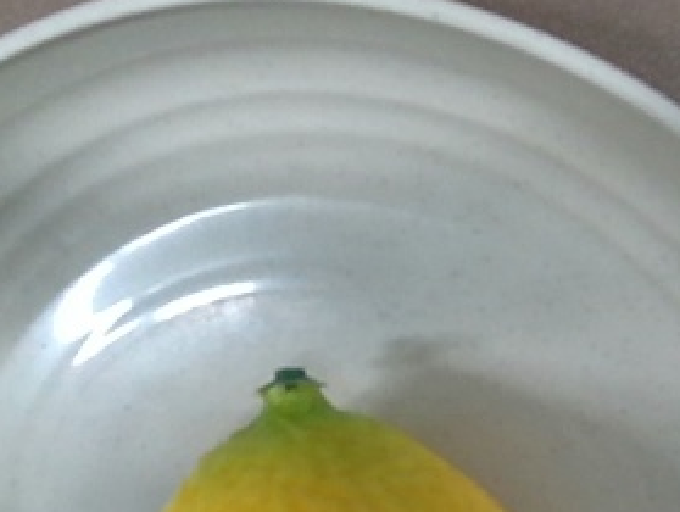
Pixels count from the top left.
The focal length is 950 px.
Less than 6 cm from the camera: is that where the spot at (508, 210) is? Format: JSON
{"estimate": false}
How far away from the viewer does the spot at (449, 193) sit (cm)? Round it. Format: JSON
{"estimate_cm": 14}
How far from the camera would you say the spot at (42, 157) is (cm)? Round it. Format: JSON
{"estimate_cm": 15}
Give me the range from the camera to the spot at (556, 354). Report lengths in cm. Round it. Format: JSON
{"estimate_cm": 14}
Depth to the spot at (305, 410), please. Report lengths in cm. Round it. Format: JSON
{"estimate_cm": 13}
Please tell me the depth of the spot at (603, 145) as seen from the camera. Report lengths in cm. Round it. Format: JSON
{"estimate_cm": 12}
